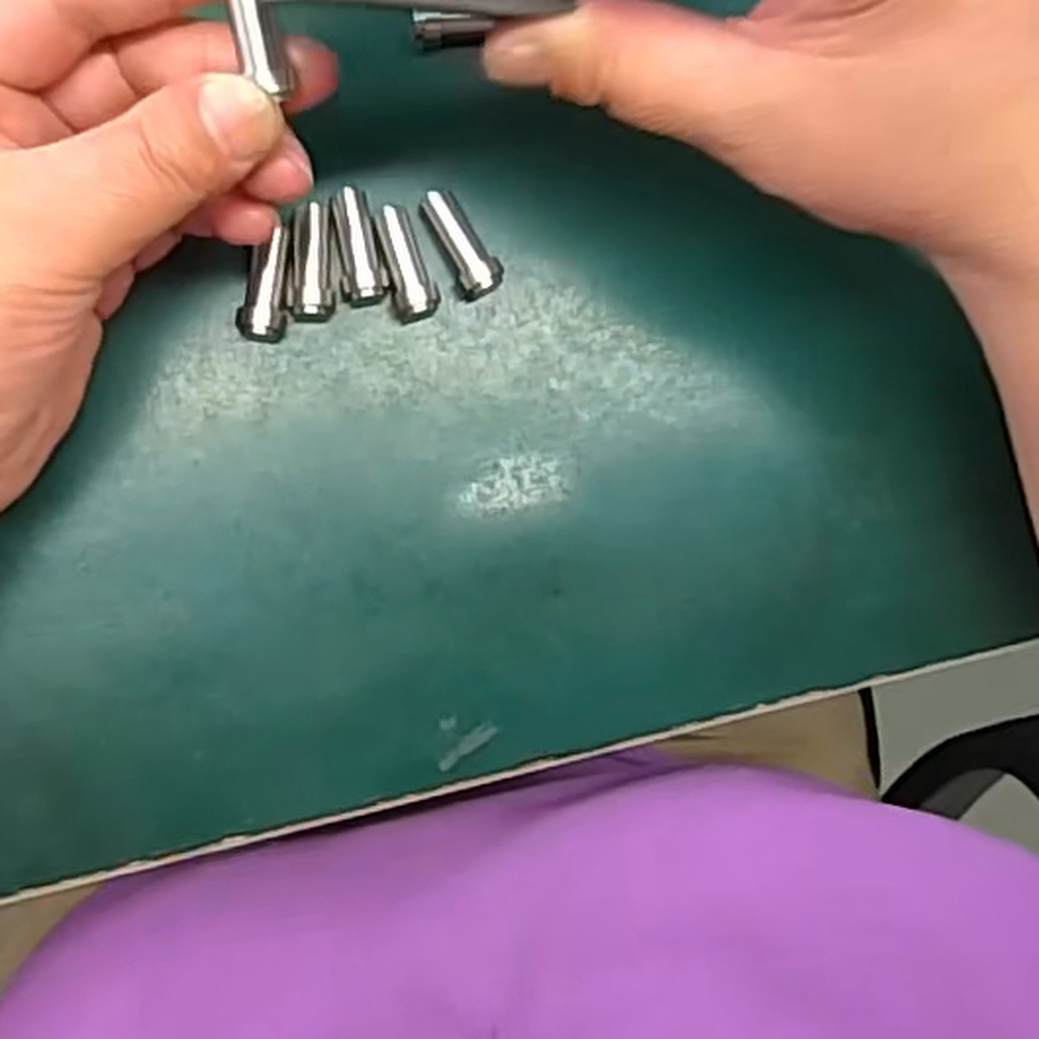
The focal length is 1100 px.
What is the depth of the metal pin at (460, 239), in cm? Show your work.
Edges: (435, 190), (486, 297)
Actual span ≈ 2.9 cm
Span in pixels = sqrt((486 - 435)^2 + (297 - 190)^2) = 119 px
Distance = focal length * actual span / span in pixels = 1100 * 2.9 / 119 = 26.8 cm
